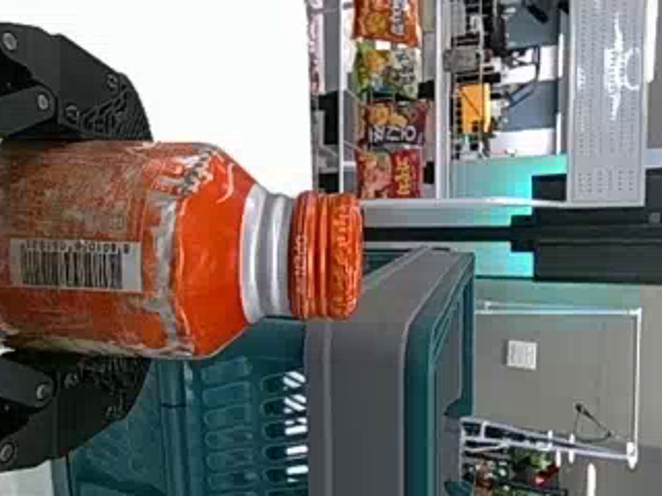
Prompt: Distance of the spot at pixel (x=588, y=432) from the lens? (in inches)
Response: About 79.3 in

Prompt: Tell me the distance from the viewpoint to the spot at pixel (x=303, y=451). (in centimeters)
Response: About 23.0 cm

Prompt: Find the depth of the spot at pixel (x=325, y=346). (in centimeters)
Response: About 20.4 cm

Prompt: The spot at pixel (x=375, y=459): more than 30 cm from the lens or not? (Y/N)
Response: N

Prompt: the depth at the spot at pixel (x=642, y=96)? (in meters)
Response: About 1.242 m

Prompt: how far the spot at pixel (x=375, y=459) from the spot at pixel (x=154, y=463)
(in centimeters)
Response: About 13.7 cm

